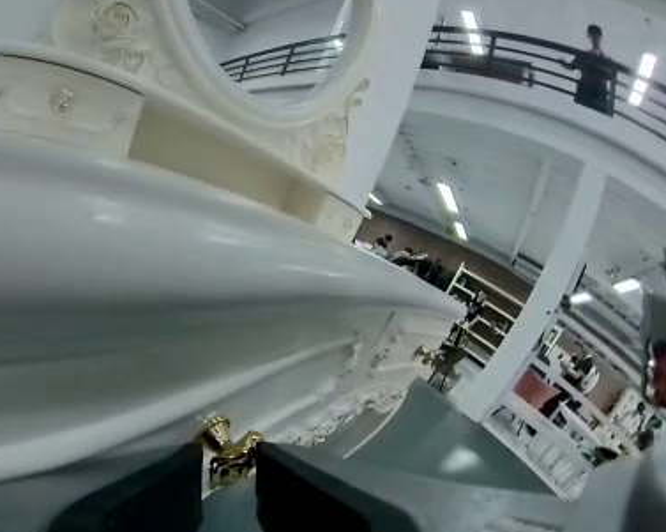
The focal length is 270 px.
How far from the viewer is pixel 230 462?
84 mm

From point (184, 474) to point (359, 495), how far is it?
0.05 meters

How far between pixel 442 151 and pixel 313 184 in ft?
12.27

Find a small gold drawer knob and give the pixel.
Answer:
(225, 440)

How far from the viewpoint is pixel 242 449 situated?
0.09m

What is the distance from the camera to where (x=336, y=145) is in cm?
67.0

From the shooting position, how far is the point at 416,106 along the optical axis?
9.306 feet

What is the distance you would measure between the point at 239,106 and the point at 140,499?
0.53 meters

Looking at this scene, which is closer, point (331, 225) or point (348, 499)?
point (348, 499)

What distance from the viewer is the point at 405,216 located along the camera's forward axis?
6.30 metres

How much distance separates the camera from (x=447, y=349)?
3129 millimetres

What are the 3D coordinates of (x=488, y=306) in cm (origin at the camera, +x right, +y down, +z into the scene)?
(318.2, 71.3, 543.1)

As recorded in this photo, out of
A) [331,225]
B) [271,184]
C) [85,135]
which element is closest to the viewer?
[85,135]

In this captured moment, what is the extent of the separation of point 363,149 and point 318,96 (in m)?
0.23

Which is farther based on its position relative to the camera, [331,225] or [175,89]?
[331,225]

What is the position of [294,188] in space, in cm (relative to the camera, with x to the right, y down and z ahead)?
(-7.6, -16.4, 56.3)

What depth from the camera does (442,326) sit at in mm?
478

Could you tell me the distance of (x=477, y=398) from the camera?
88.56 inches
